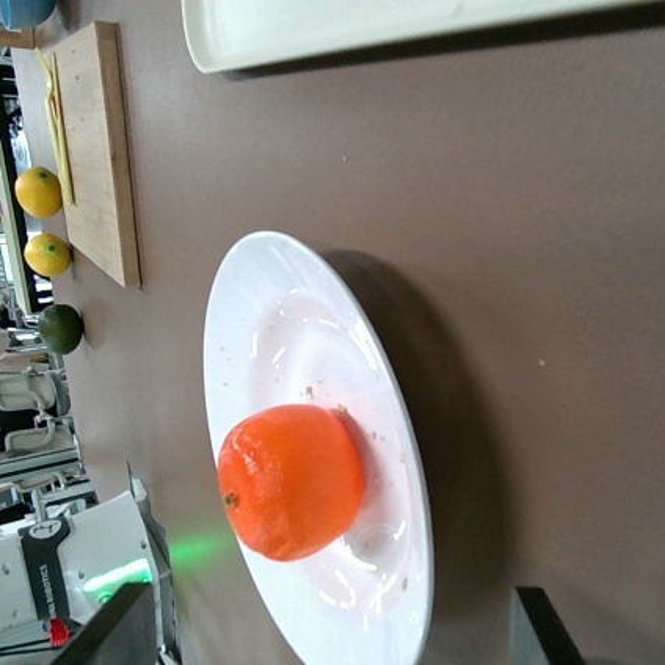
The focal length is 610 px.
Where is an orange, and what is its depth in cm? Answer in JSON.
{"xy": [289, 461], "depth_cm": 26.2}
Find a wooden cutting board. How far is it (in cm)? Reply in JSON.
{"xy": [101, 218], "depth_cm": 64.8}
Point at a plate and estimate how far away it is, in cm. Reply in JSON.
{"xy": [289, 337], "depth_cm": 30.8}
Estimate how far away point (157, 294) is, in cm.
56.1
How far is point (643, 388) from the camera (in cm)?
16.5
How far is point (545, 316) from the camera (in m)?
0.189
